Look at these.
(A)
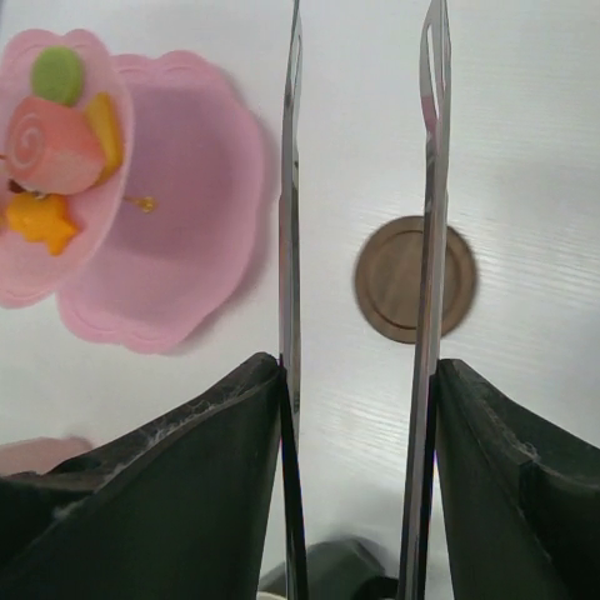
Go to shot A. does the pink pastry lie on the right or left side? Left
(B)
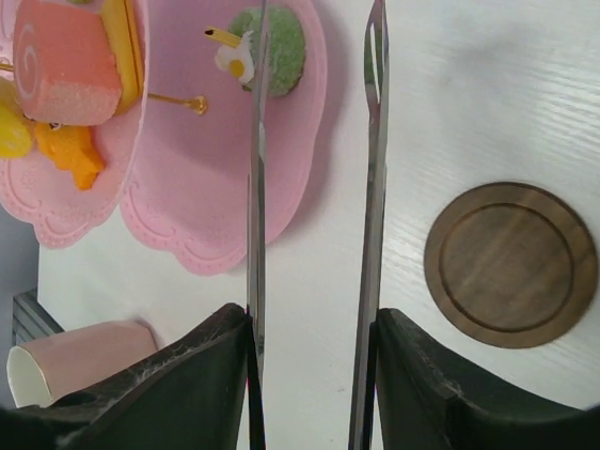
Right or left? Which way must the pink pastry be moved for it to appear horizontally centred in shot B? Right
